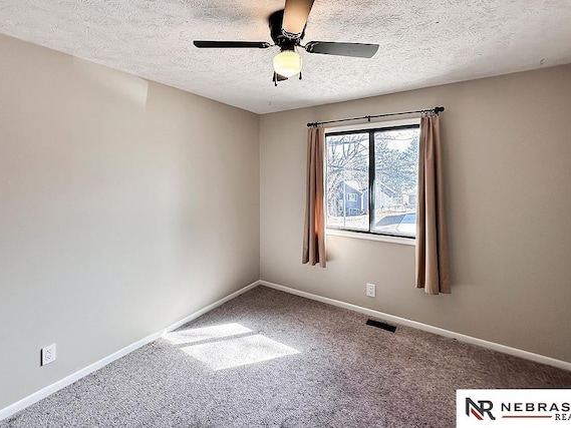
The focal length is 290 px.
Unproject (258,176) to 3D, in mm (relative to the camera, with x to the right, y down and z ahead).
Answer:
(-389, -530, 4075)

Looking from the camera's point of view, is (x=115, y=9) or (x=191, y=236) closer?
(x=115, y=9)

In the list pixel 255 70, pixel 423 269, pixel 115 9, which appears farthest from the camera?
pixel 423 269

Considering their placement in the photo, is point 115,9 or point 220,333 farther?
point 220,333

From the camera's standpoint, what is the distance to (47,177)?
6.52ft

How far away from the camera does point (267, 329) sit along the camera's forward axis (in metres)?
2.96

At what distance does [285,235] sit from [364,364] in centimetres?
193

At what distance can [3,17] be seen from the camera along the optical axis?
1588mm

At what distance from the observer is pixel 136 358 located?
8.09ft

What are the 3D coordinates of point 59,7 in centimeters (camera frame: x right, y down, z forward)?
(-120, -110, 150)

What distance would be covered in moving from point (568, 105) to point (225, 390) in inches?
134

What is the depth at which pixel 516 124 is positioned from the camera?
243cm

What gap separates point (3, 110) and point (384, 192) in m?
3.24

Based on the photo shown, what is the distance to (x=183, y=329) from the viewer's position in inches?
117

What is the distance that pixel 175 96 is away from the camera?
2.86 m

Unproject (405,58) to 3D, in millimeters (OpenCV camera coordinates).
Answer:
(913, -1179, 2171)

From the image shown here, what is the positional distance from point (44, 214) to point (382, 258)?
306 cm

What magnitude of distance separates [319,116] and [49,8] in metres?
2.62

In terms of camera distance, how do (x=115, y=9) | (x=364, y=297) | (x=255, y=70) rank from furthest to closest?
(x=364, y=297) > (x=255, y=70) > (x=115, y=9)

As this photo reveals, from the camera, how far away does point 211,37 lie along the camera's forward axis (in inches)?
72.2

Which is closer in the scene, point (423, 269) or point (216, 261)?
point (423, 269)

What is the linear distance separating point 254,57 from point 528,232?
2.65 meters

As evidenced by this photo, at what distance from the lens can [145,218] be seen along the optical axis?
105 inches
